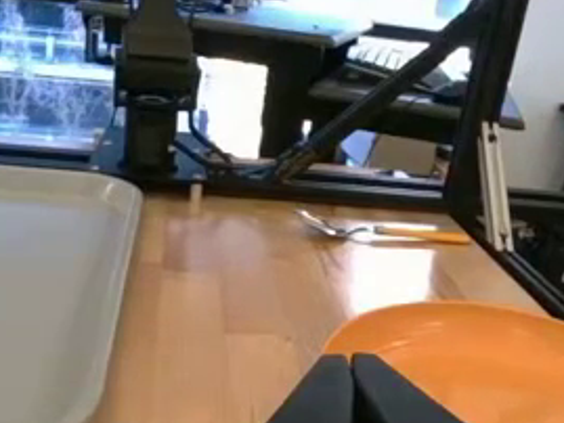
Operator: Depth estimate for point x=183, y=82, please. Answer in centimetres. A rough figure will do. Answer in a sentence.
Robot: I'd estimate 70cm.
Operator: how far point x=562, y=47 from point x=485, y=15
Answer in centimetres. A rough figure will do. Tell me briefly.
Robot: Roughly 218cm in a straight line.
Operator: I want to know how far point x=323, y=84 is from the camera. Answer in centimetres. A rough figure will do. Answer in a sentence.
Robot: It's 106cm away.
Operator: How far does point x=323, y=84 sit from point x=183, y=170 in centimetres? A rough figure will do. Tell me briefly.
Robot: ~40cm
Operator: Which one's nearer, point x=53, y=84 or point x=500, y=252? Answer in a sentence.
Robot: Point x=500, y=252 is closer.
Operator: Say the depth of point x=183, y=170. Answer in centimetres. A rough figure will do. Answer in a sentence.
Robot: Its depth is about 74cm.
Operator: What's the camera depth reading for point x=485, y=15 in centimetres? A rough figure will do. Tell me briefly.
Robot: Close to 73cm.
